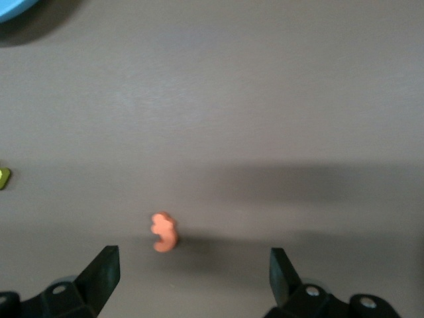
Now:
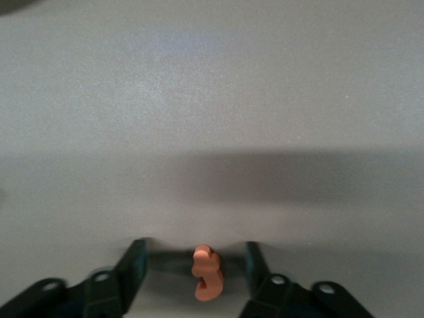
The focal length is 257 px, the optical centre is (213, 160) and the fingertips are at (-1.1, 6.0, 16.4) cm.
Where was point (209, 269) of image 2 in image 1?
[164, 228]
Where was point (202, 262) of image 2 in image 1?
[159, 223]
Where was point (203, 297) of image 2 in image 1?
[160, 249]
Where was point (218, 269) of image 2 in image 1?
[172, 228]
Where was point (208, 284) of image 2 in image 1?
[164, 239]
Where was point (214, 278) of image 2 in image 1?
[169, 235]
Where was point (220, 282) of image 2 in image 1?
[174, 237]
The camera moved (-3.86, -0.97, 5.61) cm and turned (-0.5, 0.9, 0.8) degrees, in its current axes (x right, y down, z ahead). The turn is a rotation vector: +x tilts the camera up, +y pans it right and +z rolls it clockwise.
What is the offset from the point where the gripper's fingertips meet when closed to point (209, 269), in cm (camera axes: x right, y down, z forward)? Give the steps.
Same point in image 1: (164, 228)
Lens distortion: small
With the camera's turn undone = (164, 228) rotated by (0.5, -0.9, -0.8) degrees = (161, 227)
Shift in x = 161 - 209 = -48 px
Pixels from centre = 161 - 213 = -52 px
Depth = (focal length * move right - pixels from centre * move ahead) / shift = (257 * (-3.86) - (-52) * 5.61) / (-48) = (-992.02 - (-291.72)) / (-48) = -700.3 / (-48) = 14.6 cm
Right of the camera = (x - centre x) * depth / focal length = (209 - 213) * 14.6 / 257 = -0.2 cm
Down from the camera = (y - centre y) * depth / focal length = (269 - 160) * 14.6 / 257 = 6.2 cm
Offset = (right, down, depth) - fingertips = (-0.2, 6.2, 14.6) - (-1.1, 6.0, 16.4) = (0.9, 0.2, -1.8) cm
Between the fingers? yes
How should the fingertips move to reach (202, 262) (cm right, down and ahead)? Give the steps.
Same point in image 1: (159, 223)
Lens distortion: small
With the camera's turn undone = (159, 223) rotated by (0.5, -0.9, -0.8) degrees = (156, 222)
Shift in x = 156 - 202 = -46 px
Pixels from centre = 156 - 213 = -57 px
Depth = (focal length * move right - pixels from centre * move ahead) / shift = (257 * (-3.86) - (-57) * 5.61) / (-46) = (-992.02 - (-319.77)) / (-46) = -672.25 / (-46) = 14.6 cm
Right of the camera = (x - centre x) * depth / focal length = (202 - 213) * 14.6 / 257 = -0.6 cm
Down from the camera = (y - centre y) * depth / focal length = (262 - 160) * 14.6 / 257 = 5.8 cm
Offset = (right, down, depth) - fingertips = (-0.6, 5.8, 14.6) - (-1.1, 6.0, 16.4) = (0.5, -0.2, -1.8) cm
Between the fingers? yes
